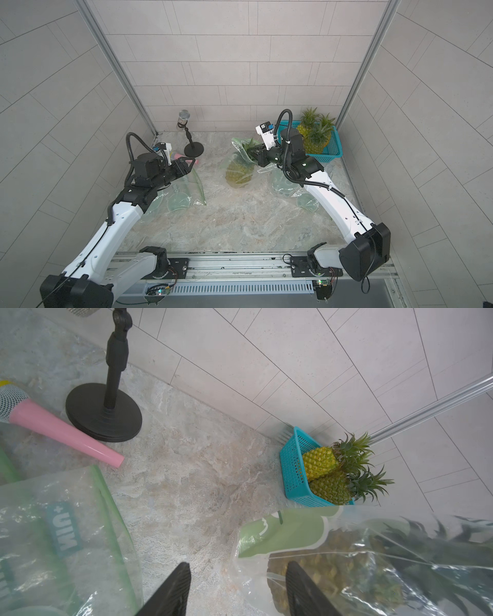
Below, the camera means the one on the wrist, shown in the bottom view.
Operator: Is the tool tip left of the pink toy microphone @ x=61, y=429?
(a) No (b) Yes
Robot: (a)
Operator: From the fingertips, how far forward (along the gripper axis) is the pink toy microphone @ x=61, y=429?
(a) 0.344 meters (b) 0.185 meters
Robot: (b)
